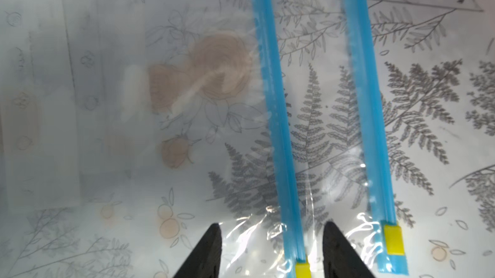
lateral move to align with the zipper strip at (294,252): Right by 1.5 cm
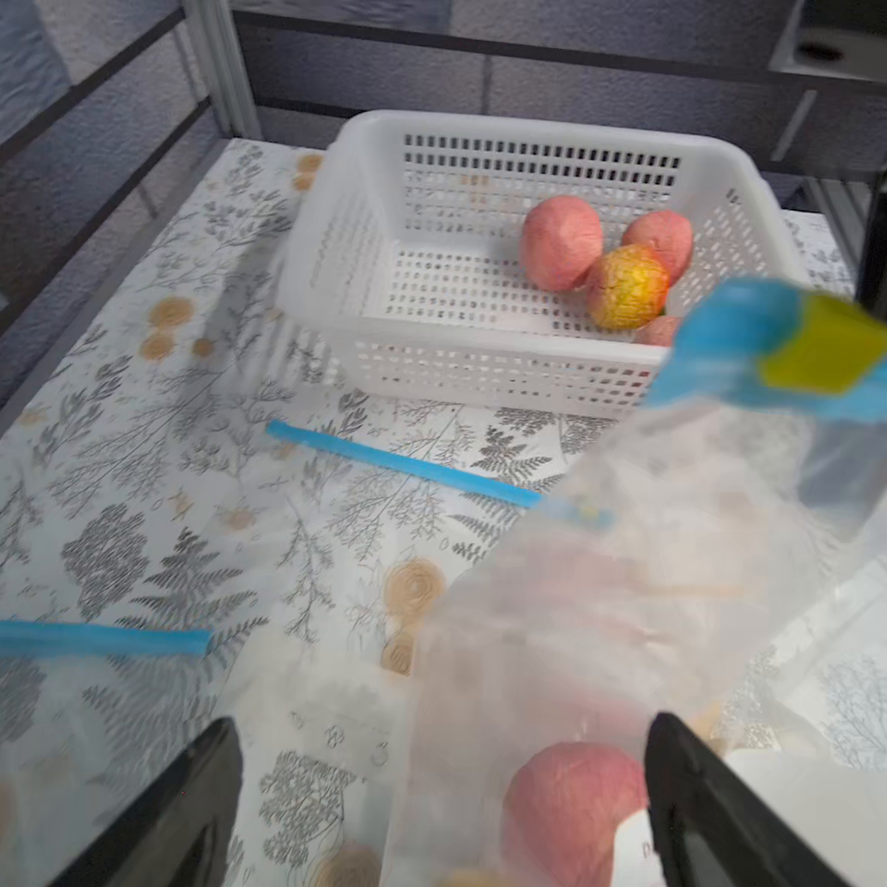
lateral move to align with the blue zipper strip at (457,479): Right by 1.5 cm
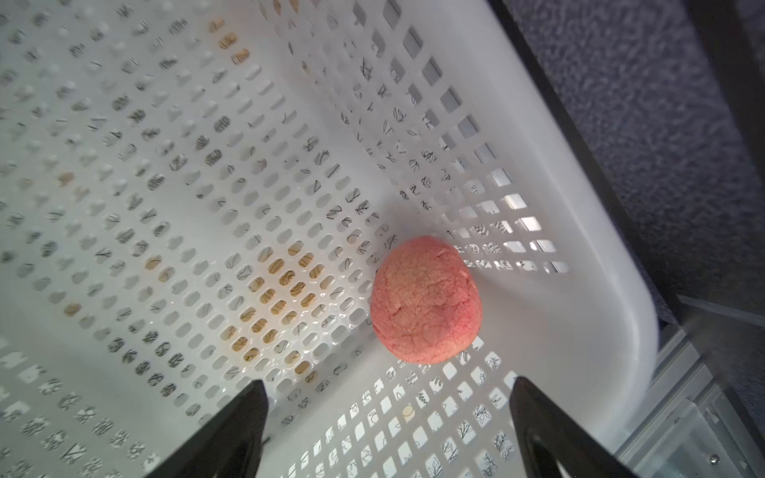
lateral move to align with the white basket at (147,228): Left by 14.1 cm
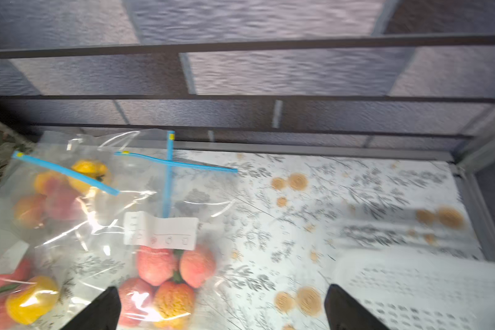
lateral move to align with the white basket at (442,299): Right by 33.7 cm
